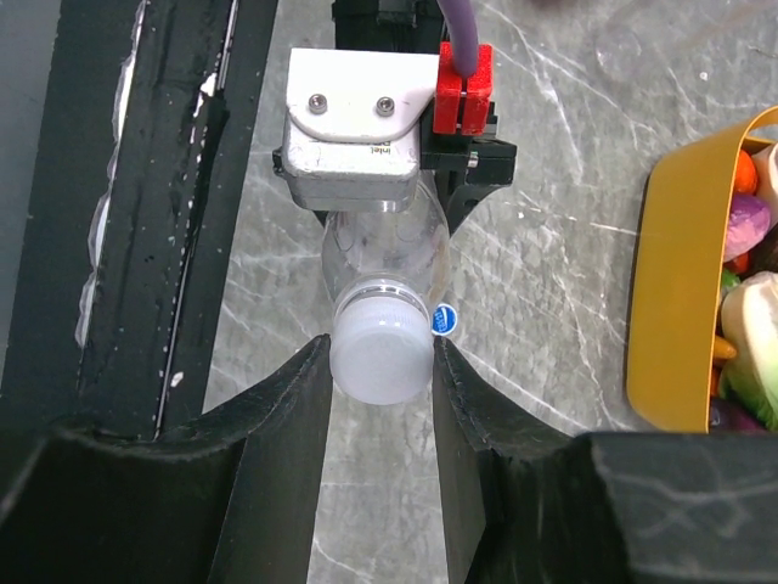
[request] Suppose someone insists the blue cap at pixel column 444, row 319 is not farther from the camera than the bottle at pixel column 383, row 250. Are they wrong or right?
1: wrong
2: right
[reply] 1: wrong
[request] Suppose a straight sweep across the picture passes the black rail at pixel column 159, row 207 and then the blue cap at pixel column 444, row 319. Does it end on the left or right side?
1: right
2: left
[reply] 1: right
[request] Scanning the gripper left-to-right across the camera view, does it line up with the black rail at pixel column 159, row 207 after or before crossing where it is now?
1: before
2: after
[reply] 1: before
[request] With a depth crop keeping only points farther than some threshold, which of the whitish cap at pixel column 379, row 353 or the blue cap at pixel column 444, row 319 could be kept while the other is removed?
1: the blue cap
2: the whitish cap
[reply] 1: the blue cap
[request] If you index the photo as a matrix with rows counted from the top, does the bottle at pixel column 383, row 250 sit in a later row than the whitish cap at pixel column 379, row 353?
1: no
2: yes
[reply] 1: no
